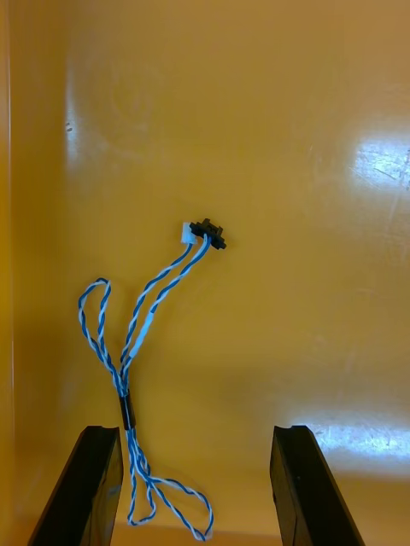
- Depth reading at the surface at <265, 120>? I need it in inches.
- about 5.0 inches
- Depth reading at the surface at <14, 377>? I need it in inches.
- about 6.1 inches
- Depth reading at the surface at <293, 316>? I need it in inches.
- about 5.8 inches
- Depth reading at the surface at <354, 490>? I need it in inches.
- about 7.0 inches
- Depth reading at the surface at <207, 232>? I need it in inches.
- about 5.1 inches
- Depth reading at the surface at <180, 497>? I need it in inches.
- about 6.9 inches
